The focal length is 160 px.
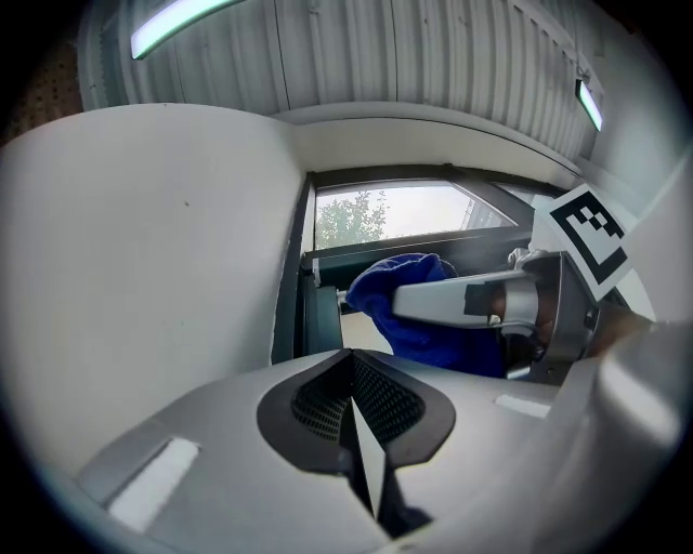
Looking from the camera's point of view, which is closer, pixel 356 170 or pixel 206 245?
pixel 206 245

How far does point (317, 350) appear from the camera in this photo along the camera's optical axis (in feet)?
0.661

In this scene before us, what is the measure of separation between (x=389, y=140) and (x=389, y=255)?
932 millimetres

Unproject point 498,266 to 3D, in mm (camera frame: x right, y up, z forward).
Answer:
(323, 15, 279)

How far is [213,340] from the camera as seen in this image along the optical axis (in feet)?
0.344

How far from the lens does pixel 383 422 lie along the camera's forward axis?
0.072 m

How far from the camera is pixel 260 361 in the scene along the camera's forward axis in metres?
0.163

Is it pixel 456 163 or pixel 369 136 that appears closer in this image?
pixel 369 136

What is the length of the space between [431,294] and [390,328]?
38 mm

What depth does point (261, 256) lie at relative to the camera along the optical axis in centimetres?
22.3

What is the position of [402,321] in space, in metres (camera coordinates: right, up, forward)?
(0.040, -0.035, 0.114)

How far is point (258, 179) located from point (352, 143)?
829 millimetres

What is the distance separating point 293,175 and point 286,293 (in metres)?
0.483

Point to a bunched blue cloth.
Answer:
[375,290]

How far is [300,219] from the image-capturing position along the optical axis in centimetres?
43.8

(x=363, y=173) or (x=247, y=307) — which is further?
(x=363, y=173)

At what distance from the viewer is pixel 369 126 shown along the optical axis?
72.8 cm

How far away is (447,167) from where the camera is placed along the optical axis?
0.897m
